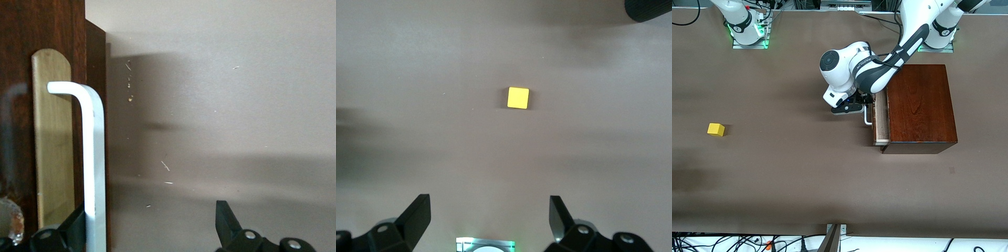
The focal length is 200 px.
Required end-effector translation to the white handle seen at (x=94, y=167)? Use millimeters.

Relative to the jaws and in their own frame, the white handle seen at (x=94, y=167) is 35 mm to the left, 42 mm up and 38 mm back.

